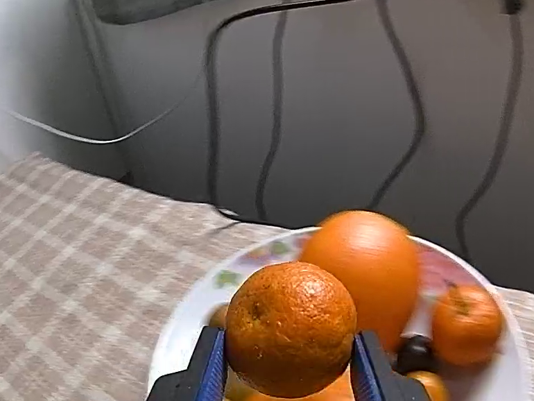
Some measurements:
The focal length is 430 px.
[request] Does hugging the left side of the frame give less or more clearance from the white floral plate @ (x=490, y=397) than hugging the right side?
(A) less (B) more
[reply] (B)
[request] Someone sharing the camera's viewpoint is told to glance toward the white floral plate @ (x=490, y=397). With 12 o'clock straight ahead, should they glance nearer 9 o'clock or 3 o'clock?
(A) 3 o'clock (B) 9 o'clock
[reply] (A)
